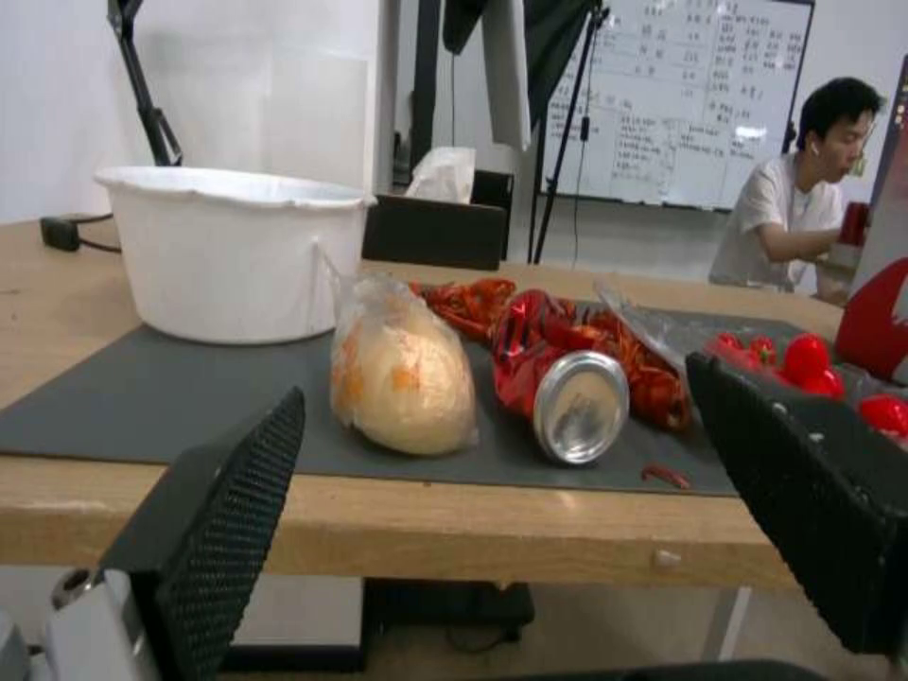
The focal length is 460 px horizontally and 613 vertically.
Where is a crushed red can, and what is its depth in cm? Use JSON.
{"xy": [568, 398], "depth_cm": 24.2}
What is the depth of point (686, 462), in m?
0.273
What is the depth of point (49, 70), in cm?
69.5
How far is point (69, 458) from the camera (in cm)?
21.8
